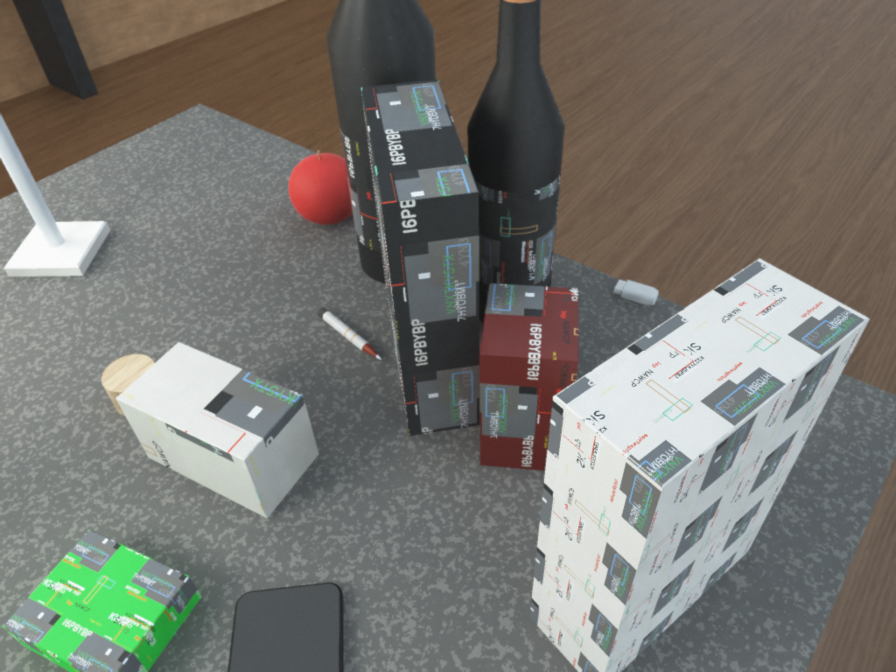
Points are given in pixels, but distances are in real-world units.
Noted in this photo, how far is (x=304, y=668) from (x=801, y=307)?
0.354 meters

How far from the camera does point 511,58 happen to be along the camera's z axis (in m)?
0.504

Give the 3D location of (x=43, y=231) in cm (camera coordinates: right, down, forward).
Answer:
(-42.0, -10.8, 73.6)

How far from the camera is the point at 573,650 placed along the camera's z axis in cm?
43.0

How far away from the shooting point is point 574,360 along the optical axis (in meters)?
0.458

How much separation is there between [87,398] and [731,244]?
176.0 centimetres

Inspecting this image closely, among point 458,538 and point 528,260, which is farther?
point 528,260

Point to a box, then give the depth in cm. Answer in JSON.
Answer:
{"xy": [524, 370], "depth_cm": 47.1}

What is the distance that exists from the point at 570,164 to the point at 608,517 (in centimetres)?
209.1

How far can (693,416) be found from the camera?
0.982 ft

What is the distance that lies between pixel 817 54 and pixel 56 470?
3100 millimetres

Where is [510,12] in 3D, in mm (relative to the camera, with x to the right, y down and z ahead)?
(43, -220, 484)

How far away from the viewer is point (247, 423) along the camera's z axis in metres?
0.496

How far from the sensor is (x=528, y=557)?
19.54 inches

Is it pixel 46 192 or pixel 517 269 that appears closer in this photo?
pixel 517 269

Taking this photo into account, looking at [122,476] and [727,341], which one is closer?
[727,341]

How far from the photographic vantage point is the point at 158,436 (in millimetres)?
525

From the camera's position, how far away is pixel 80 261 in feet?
2.411
